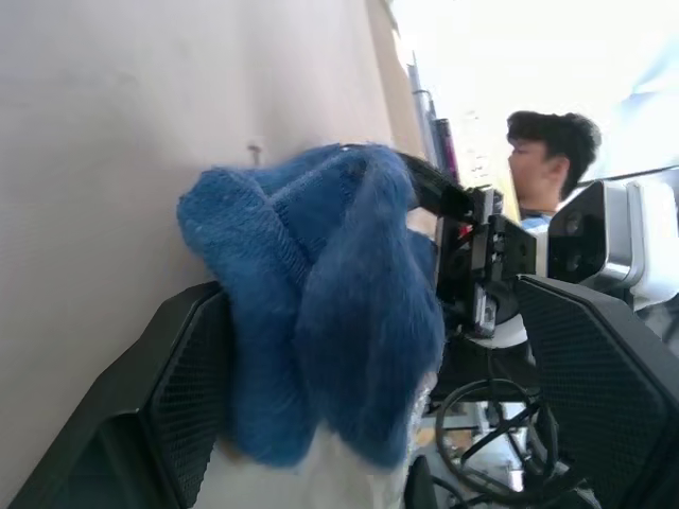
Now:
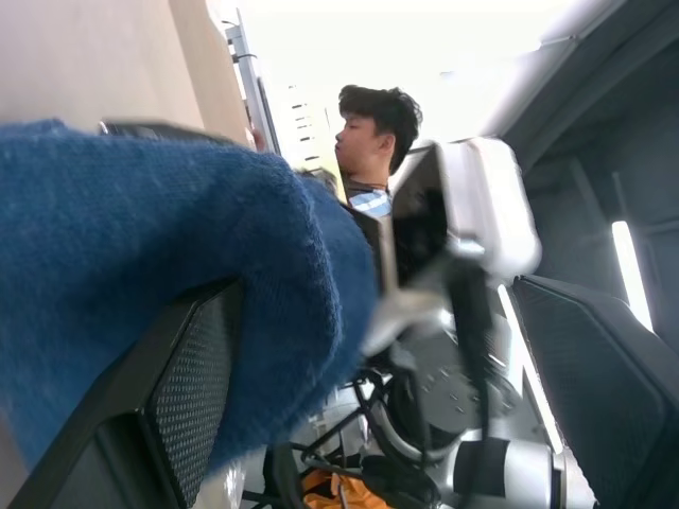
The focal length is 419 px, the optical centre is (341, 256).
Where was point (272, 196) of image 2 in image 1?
moved
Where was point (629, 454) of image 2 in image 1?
on the gripper
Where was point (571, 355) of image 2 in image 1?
on the gripper
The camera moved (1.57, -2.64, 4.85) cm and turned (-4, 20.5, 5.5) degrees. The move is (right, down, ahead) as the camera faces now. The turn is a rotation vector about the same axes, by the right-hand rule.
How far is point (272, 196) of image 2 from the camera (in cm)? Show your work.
Match in image 1: it moved, so can't triangulate
Depth by eye ≈ 9.0 cm
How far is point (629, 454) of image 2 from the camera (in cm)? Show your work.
Match in image 1: it moves with the camera, so can't triangulate
Depth by eye ≈ 6.2 cm
